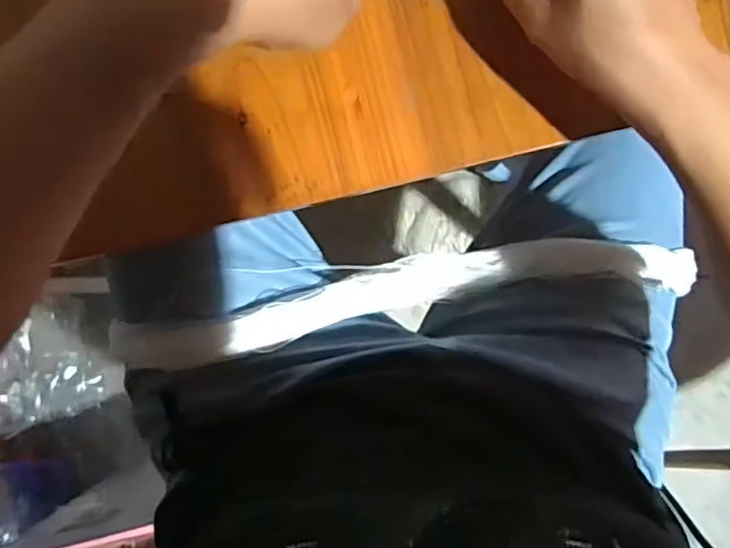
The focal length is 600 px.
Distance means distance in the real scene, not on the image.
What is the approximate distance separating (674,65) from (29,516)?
3.989ft

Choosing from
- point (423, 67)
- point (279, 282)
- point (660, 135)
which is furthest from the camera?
point (279, 282)

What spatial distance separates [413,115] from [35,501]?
3.587 feet

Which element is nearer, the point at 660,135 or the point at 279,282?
the point at 660,135

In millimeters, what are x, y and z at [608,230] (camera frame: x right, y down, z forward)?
(204, -40, 513)

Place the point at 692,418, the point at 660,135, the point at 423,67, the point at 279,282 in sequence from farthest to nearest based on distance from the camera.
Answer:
the point at 692,418, the point at 279,282, the point at 423,67, the point at 660,135

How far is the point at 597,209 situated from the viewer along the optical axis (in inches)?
20.41

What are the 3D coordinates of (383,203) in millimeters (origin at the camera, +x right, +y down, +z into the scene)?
(29, -128, 1029)

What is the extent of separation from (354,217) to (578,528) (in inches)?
30.41

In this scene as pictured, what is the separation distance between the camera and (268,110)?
0.334 m

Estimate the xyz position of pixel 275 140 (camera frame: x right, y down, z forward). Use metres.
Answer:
(-0.052, -0.079, 0.336)

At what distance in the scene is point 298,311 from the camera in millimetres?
445

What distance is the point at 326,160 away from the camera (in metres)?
0.338

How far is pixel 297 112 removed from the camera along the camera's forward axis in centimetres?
33.6

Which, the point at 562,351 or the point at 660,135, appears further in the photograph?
the point at 562,351

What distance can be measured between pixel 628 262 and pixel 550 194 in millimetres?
95

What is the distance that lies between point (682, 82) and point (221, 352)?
0.324 metres

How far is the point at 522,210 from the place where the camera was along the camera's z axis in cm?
56.1

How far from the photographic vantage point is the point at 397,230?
105.2 centimetres

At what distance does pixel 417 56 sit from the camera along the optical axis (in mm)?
330

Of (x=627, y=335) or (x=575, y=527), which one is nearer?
(x=575, y=527)

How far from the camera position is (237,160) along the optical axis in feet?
1.097

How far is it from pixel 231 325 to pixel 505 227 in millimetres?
281
